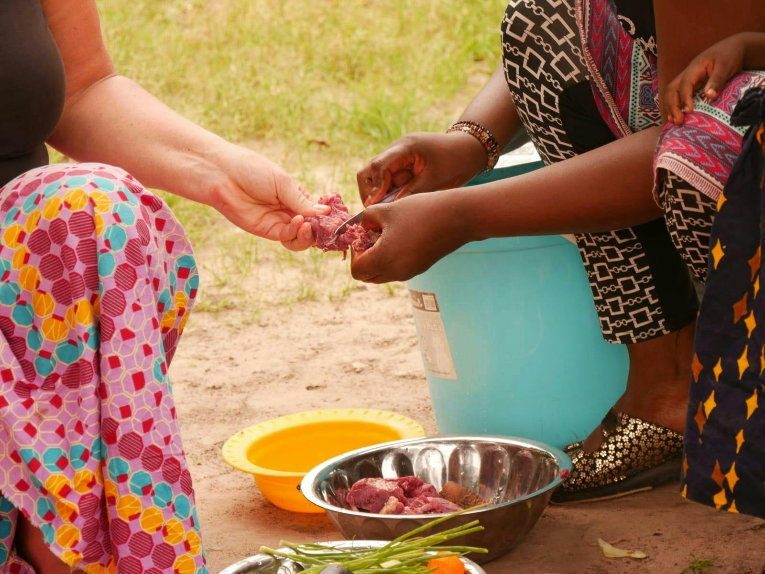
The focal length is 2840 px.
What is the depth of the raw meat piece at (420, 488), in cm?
313.1
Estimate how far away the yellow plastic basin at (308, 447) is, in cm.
337.3
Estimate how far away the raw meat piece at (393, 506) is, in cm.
307.4
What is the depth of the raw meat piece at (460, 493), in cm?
314.3
